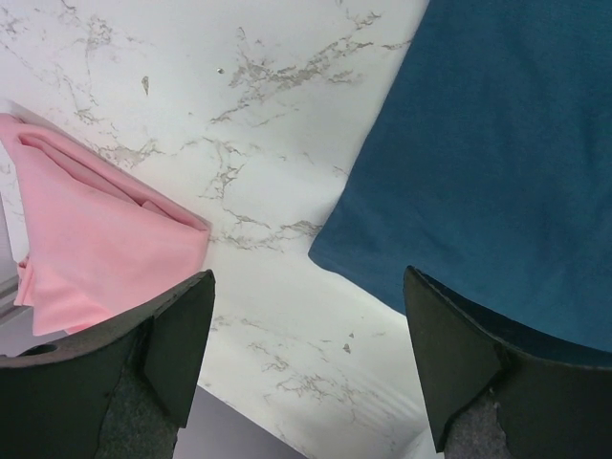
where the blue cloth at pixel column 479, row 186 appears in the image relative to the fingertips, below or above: above
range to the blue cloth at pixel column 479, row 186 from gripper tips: 4.2 inches
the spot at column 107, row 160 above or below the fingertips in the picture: above
